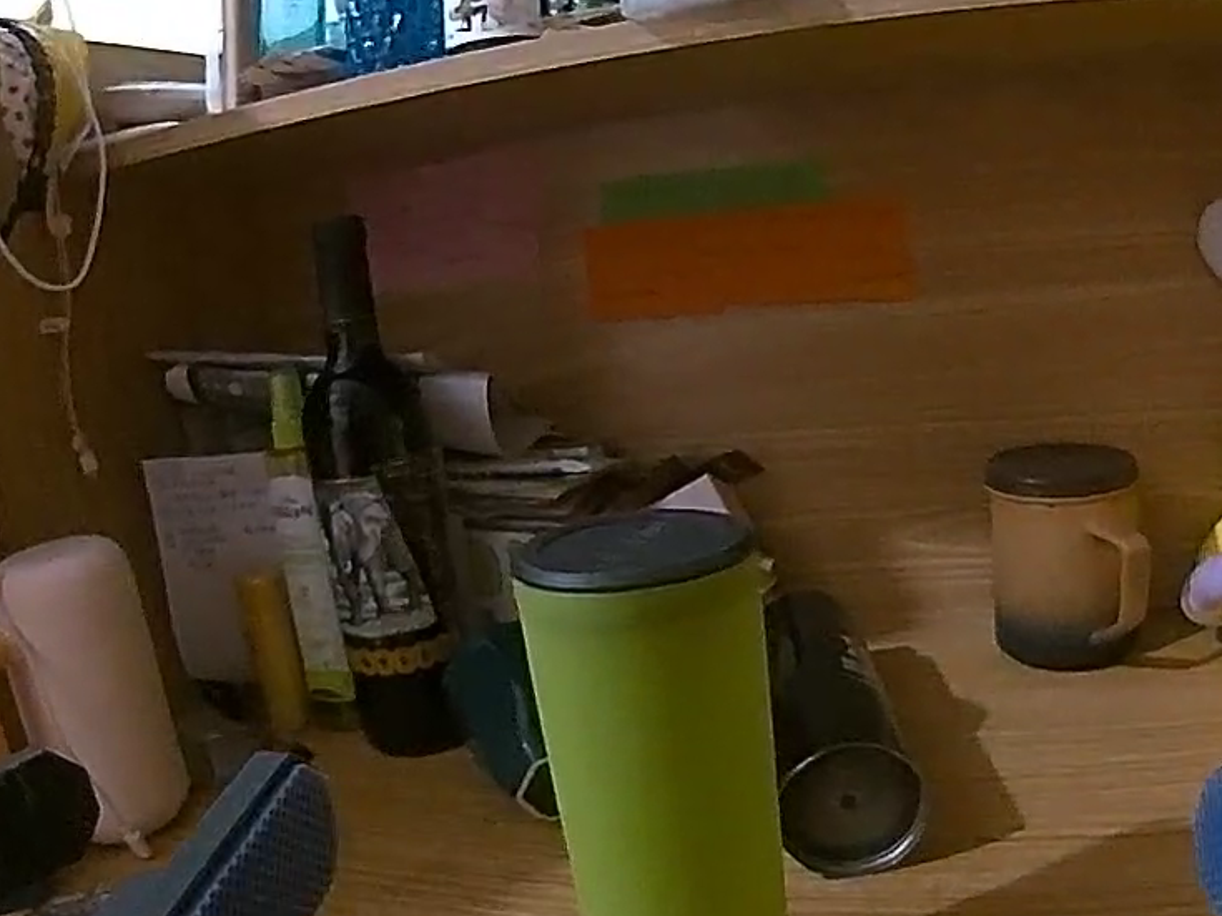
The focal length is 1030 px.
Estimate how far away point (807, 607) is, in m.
0.557
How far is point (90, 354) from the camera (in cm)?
52.2
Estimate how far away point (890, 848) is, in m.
0.409
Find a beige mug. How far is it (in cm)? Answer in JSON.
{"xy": [1071, 556], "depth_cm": 54.3}
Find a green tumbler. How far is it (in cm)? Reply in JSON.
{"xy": [635, 609], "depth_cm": 24.2}
